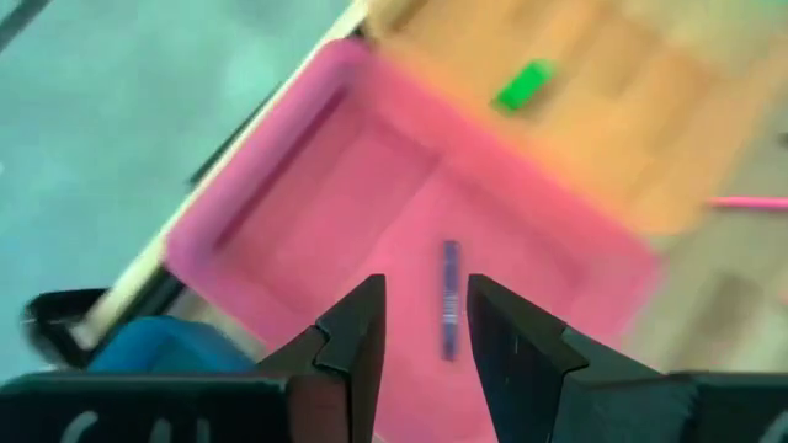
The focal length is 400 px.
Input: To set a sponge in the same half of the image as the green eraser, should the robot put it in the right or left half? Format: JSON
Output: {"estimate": "right"}
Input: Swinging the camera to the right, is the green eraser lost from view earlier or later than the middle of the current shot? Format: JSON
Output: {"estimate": "later"}
